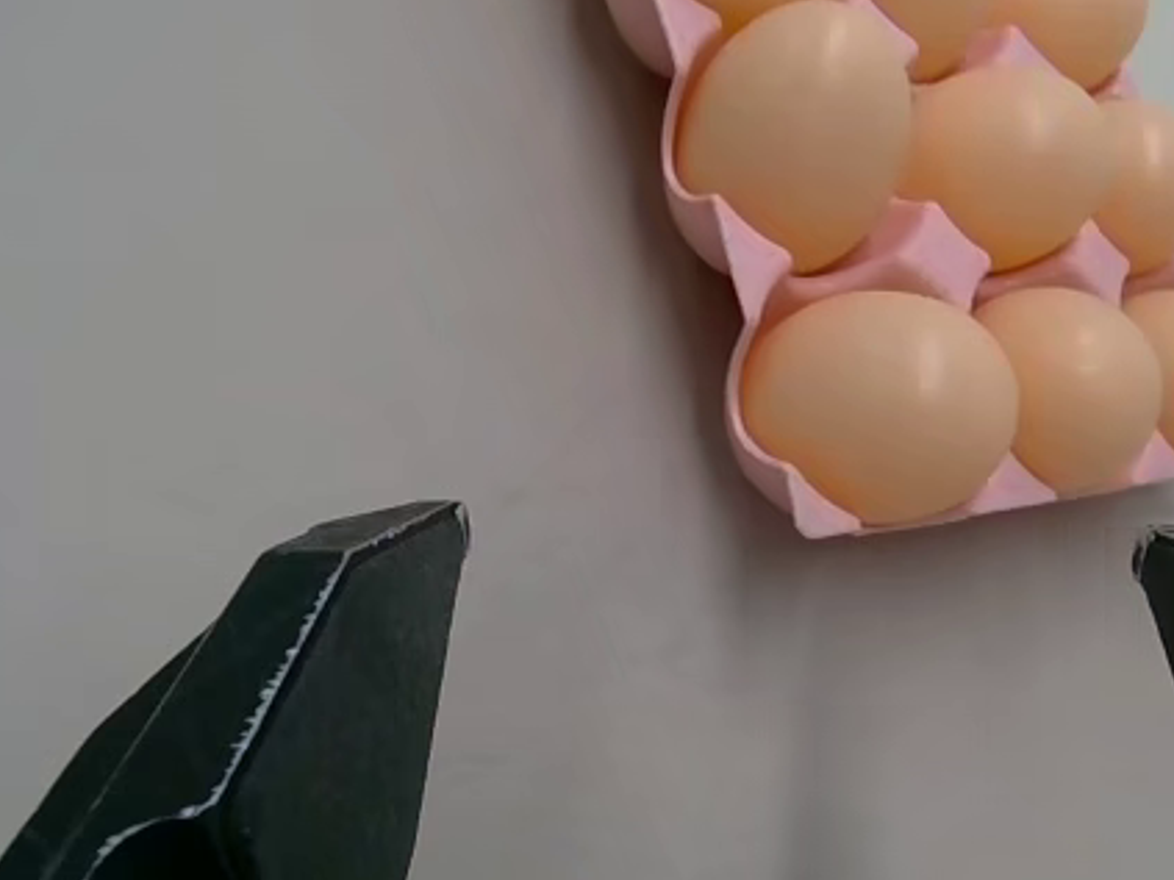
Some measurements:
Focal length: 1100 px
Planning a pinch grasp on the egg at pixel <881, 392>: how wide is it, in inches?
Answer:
From the image, the width of the egg at pixel <881, 392> is estimated at 1.7 inches.
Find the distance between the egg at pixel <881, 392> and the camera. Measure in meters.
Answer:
From the lens, the egg at pixel <881, 392> is about 0.174 meters away.
